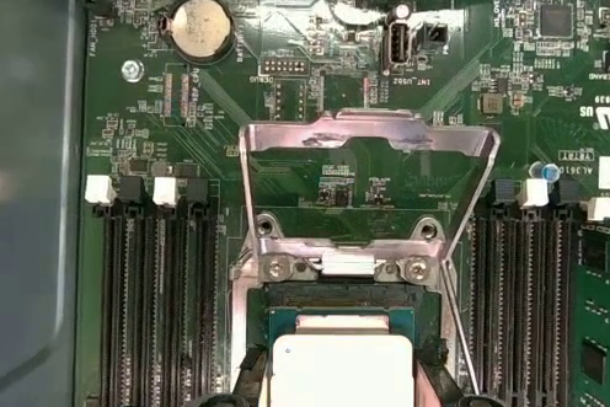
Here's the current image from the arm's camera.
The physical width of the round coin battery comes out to 0.024 metres.
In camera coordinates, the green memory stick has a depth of 0.148 metres.
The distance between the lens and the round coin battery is 0.161 metres.
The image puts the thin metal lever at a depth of 0.165 metres.
